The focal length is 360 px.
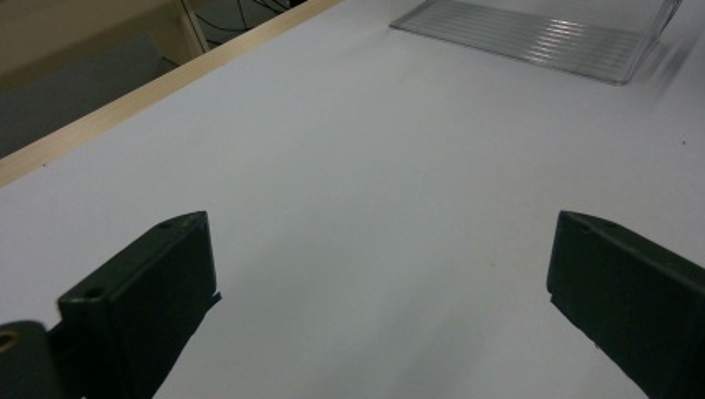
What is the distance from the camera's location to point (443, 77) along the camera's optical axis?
0.35m

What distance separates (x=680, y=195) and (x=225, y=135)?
0.34m

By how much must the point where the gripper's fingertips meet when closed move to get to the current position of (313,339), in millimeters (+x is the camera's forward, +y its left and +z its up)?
(76, 30, -66)

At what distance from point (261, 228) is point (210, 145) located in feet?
0.37

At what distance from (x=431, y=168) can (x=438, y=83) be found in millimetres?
117

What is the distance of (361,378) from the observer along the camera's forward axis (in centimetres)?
17.5

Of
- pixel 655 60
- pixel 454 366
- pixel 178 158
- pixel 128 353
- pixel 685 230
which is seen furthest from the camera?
pixel 655 60

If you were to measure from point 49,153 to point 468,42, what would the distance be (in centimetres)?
42.2

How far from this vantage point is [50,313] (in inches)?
8.38

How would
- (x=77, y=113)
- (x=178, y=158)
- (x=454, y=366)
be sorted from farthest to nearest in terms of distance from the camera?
1. (x=77, y=113)
2. (x=178, y=158)
3. (x=454, y=366)

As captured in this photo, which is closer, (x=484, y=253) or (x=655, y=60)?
(x=484, y=253)

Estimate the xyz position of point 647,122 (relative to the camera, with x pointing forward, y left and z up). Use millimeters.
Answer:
(278, -229, 60)

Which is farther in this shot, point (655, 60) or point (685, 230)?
point (655, 60)

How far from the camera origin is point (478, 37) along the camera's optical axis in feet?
1.27

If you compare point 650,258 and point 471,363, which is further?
point 471,363

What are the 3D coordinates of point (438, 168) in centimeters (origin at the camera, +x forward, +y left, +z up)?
(26.6, -6.3, 2.3)

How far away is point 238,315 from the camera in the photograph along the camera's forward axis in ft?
0.66

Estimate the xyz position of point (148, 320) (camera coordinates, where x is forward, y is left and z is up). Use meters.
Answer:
(0.067, 0.038, -0.022)

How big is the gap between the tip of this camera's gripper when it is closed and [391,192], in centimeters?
14.3

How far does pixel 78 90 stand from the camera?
178.7 centimetres

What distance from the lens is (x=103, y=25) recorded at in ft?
4.44

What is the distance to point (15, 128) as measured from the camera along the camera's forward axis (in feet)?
5.17

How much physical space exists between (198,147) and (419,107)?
196mm

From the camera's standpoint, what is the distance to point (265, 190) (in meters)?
0.27

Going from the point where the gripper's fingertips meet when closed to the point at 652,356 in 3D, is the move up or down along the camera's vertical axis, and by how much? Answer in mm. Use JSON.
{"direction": "down", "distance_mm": 21}

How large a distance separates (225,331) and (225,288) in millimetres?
27

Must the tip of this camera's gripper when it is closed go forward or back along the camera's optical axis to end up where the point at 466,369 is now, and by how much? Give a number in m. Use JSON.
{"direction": "forward", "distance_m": 0.059}
